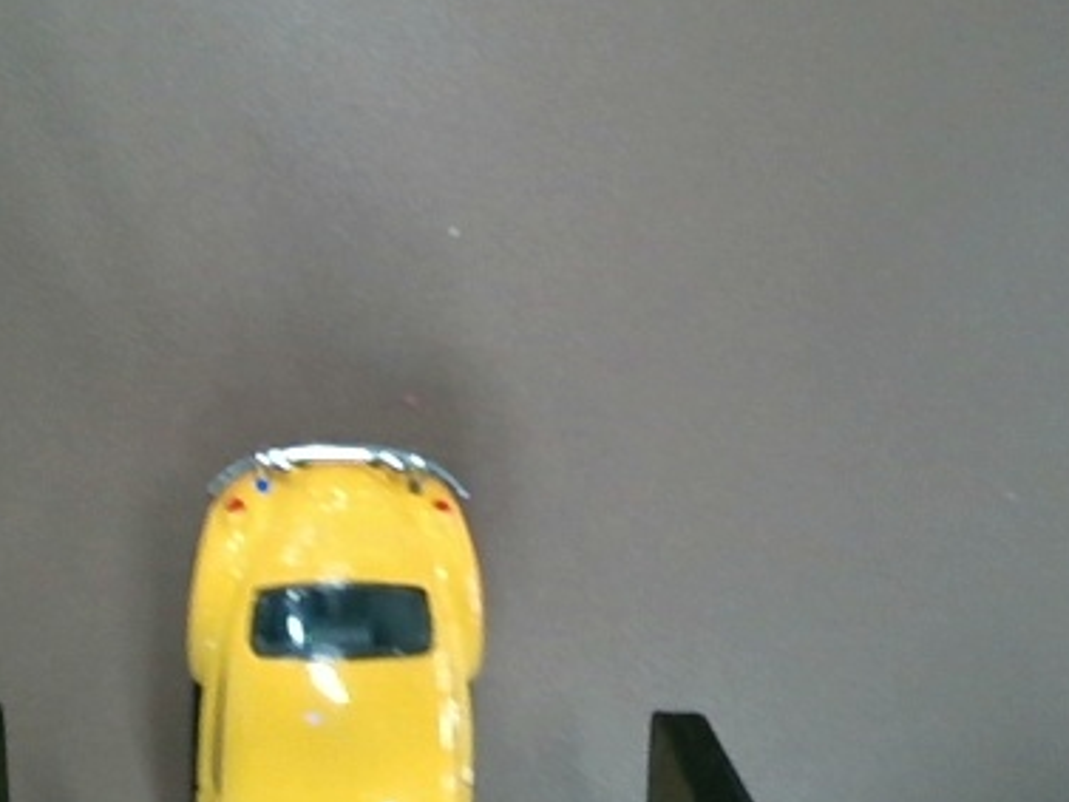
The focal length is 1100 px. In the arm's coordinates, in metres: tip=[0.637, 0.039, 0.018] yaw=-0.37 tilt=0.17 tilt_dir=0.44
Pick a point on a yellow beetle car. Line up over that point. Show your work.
Yellow beetle car: at (336, 602)
Where the gripper would land: (337, 737)
Offset right in the image ≈ 0.001 m
Offset up in the image ≈ 0.021 m
Image right, in the arm's axes = (cos(yaw), sin(yaw)) = (cos(-0.37), sin(-0.37)) = (0.932, -0.362)
Image up, in the arm's axes = (-sin(yaw), cos(yaw)) = (0.362, 0.932)
Move = offset right × image right + offset up × image up = 0.001 × (0.932, -0.362) + 0.021 × (0.362, 0.932) = (0.009, 0.019) m
Goal = tip + move = (0.637, 0.039) + (0.009, 0.019) = (0.646, 0.058) m
Distance to move = √(0.009² + 0.019²) = 0.021 m
Lined up already (within 0.02 m)? 0.021 ≥ 0.02, so no
